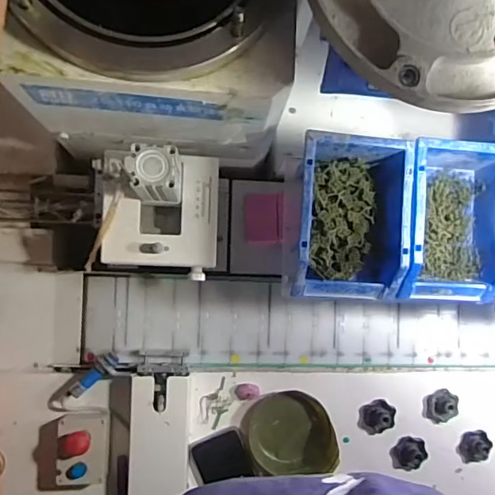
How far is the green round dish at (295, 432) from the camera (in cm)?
65.4
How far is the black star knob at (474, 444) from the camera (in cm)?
71.8
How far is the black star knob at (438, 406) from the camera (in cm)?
70.8
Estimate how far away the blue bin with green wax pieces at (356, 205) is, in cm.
55.4
